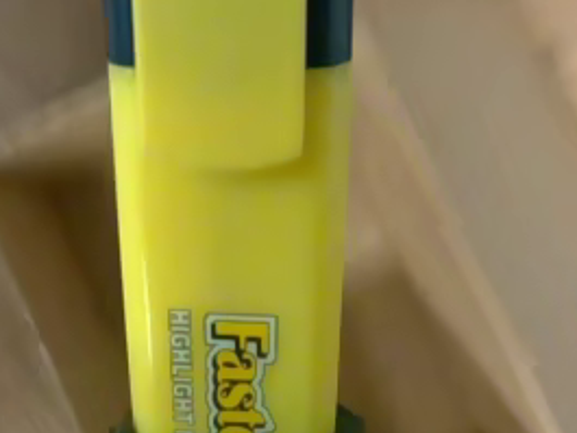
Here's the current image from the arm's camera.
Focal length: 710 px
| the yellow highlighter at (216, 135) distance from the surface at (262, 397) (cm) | 3 |
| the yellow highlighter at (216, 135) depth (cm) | 7 |
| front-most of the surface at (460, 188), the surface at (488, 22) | surface at (460, 188) |
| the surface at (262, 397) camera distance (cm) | 7 |
